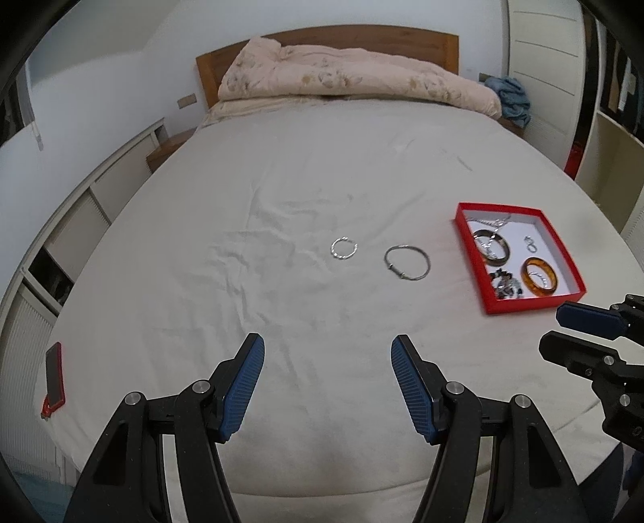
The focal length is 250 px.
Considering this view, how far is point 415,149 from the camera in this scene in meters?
0.61

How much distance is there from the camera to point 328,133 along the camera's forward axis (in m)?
0.74

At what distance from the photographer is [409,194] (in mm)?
457

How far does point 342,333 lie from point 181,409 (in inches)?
9.36

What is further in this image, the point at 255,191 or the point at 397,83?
the point at 397,83

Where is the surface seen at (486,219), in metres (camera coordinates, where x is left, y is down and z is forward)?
(-0.296, -0.101, 0.385)

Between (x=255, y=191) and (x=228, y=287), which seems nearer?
(x=228, y=287)

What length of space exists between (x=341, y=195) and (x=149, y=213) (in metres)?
0.54

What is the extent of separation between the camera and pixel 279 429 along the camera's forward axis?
8.65 inches

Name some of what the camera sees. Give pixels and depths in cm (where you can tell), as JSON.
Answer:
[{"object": "red box", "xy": [519, 306], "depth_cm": 25.7}, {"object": "bed", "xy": [322, 181], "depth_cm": 51.6}, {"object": "thin bangle", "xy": [407, 262]}, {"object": "small ring", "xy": [344, 248]}]

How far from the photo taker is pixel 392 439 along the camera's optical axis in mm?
203

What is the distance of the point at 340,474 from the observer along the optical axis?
0.18 metres

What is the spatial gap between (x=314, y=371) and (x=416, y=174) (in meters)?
0.47

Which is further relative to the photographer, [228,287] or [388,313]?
[228,287]

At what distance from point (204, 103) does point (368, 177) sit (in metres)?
1.70

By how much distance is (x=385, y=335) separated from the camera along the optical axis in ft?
0.92

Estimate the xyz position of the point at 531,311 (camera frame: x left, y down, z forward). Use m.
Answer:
(-0.296, 0.055, 0.266)

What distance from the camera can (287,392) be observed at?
0.812ft
